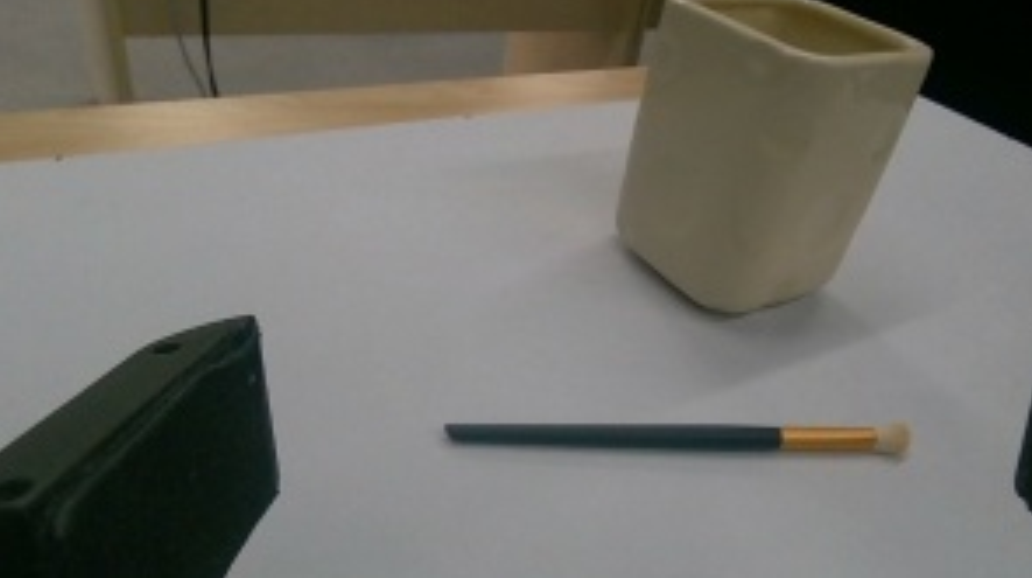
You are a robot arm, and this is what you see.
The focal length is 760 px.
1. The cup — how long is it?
13.5cm
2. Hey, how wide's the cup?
9.6cm
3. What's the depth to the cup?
26.4cm
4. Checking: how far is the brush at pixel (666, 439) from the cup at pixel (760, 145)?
10.7cm
